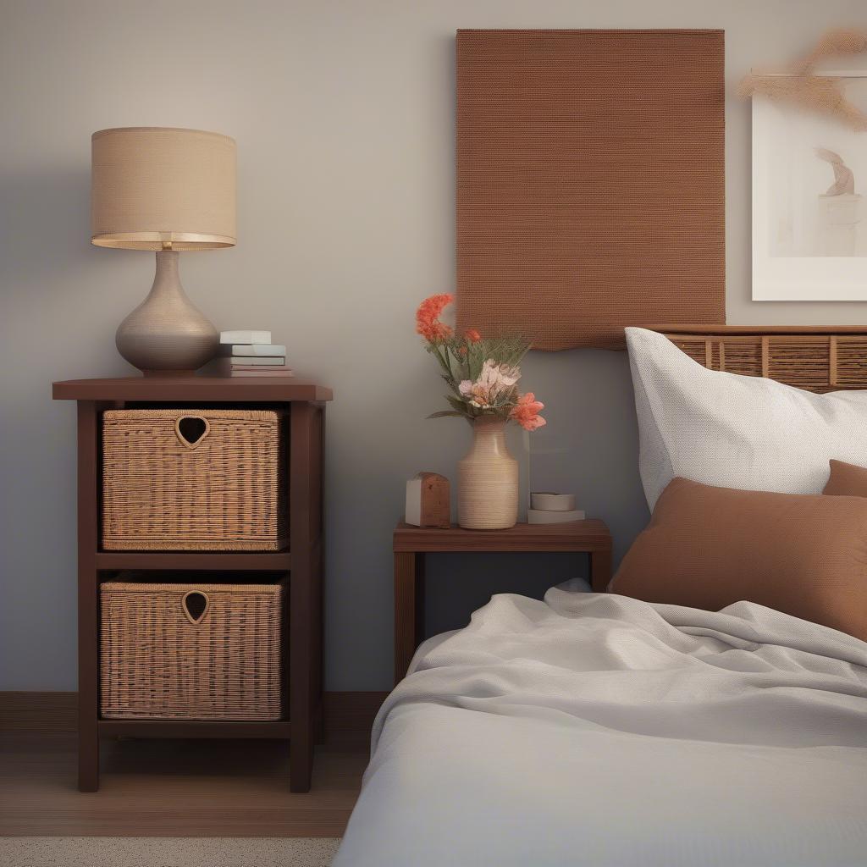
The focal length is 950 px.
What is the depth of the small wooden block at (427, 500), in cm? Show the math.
Opposite edges: (427, 472), (427, 526)
Real size ≈ 14.6 cm
Apparent size = 526 − 472 = 54 px
Distance from the camera = focal length × real size ÷ apparent size = 950 × 14.6 ÷ 54 = 256.9 cm
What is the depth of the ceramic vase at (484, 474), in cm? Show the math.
Opposite edges: (487, 419), (487, 530)
Real size ≈ 29.5 cm
Apparent size = 530 − 419 = 111 px
Distance from the camera = focal length × real size ÷ apparent size = 950 × 29.5 ÷ 111 = 252.5 cm
